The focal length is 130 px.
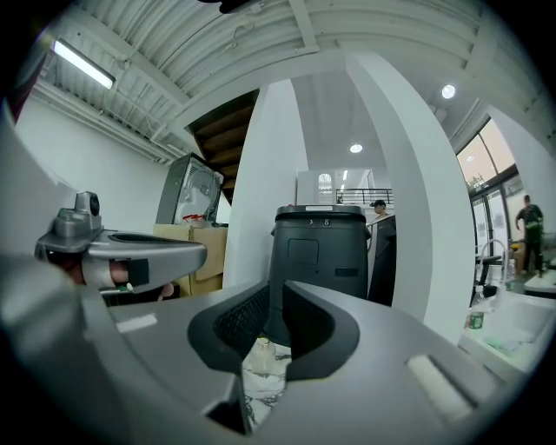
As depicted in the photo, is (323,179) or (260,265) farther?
(323,179)

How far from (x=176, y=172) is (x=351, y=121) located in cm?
477.9

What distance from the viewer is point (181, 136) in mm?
1691

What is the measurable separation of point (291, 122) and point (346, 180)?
3.894 meters

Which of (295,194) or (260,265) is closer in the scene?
(260,265)

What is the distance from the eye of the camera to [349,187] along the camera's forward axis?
463.9 cm

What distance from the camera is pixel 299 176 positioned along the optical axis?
6.029ft

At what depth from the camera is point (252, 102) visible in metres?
1.309

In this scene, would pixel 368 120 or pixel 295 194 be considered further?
pixel 368 120

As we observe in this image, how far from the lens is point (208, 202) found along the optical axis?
1488 millimetres

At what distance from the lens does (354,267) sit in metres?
0.575

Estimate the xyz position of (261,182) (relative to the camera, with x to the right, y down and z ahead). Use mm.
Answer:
(-114, -273, 946)

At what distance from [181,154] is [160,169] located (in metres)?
0.813

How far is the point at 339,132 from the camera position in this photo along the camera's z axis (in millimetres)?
3781

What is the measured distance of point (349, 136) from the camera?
3813 millimetres

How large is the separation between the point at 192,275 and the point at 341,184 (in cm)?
535.1

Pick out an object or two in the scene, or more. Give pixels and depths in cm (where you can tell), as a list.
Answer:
- pale bottle (262,352)
- black bin (317,253): 63.3 cm

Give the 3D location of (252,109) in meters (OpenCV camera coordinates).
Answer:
(-0.305, -1.344, 1.329)
